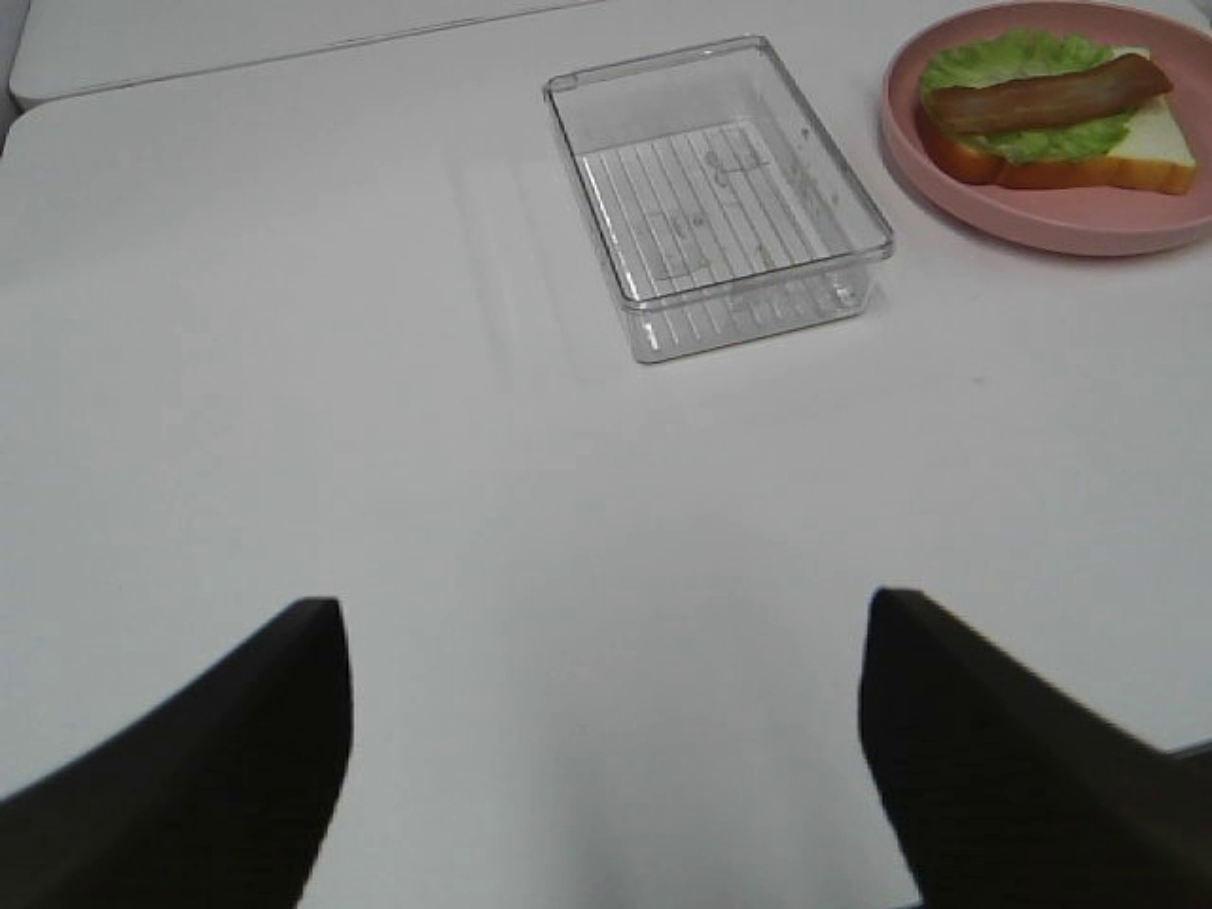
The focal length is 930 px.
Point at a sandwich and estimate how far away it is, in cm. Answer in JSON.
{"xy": [1029, 108], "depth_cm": 51.2}
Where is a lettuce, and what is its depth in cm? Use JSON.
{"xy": [1025, 52], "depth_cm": 55.5}
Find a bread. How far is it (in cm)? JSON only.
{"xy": [1150, 160], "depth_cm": 49.9}
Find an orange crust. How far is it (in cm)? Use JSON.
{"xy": [957, 160], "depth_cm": 51.8}
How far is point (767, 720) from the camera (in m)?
0.35
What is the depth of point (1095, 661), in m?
0.36
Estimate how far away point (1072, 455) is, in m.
0.42
